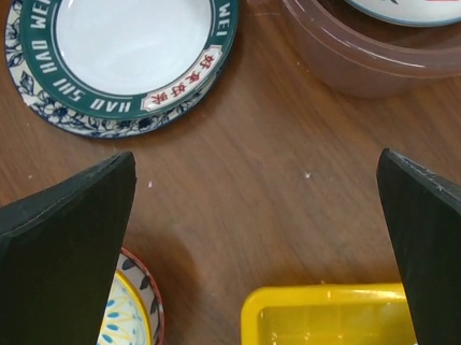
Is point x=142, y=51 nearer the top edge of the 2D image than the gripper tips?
yes
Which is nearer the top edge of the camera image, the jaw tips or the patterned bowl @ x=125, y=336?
the jaw tips
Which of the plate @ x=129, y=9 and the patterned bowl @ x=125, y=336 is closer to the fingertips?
patterned bowl
